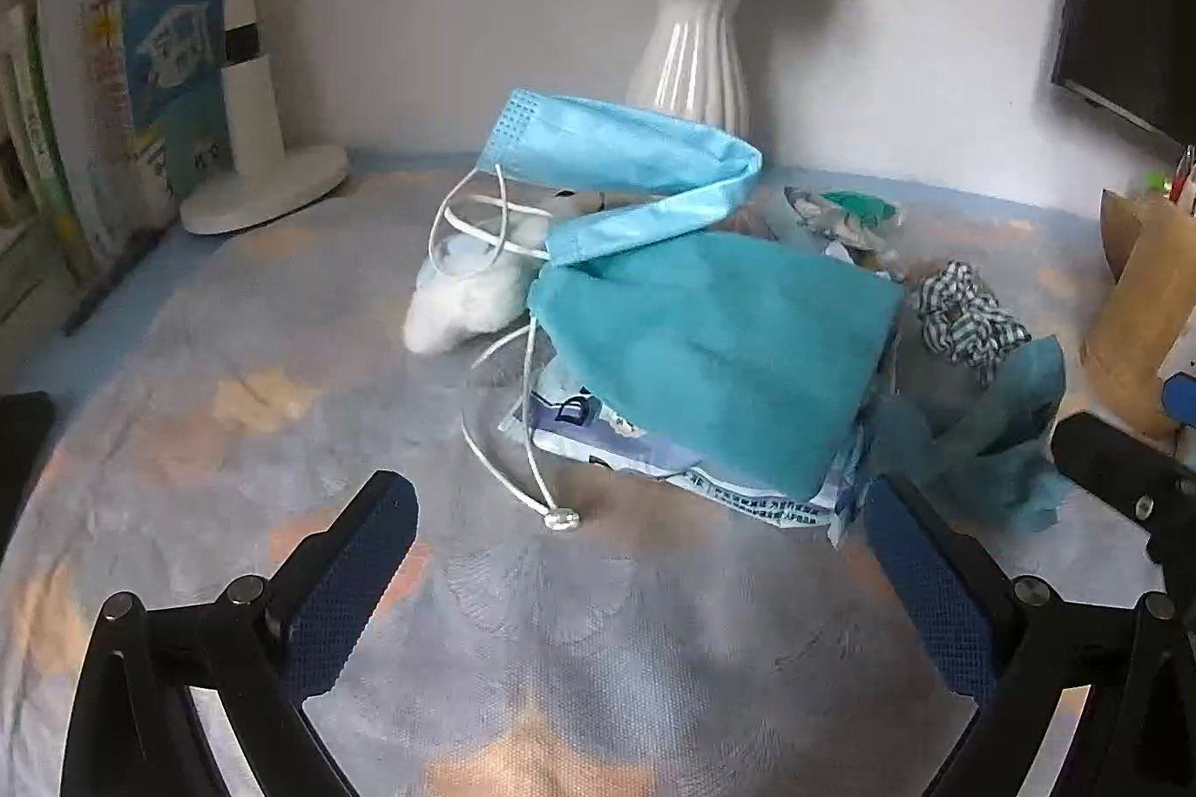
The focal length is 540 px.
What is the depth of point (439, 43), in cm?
39.3
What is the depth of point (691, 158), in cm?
17.5
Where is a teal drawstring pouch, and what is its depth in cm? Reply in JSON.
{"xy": [713, 350], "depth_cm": 16.7}
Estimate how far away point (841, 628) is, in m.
0.14
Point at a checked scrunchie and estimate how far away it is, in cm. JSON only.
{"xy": [966, 315], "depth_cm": 22.2}
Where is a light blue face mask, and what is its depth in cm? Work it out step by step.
Pixel: (616, 167)
Edge pixels: (477, 164), (731, 213)
Apparent size = sqrt((731 - 477)^2 + (213 - 164)^2) = 259 px
Real size ≈ 9.1 cm
Distance from the camera = focal length * real size / apparent size = 540 * 9.1 / 259 = 19.0 cm
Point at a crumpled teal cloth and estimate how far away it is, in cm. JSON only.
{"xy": [992, 437], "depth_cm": 16.4}
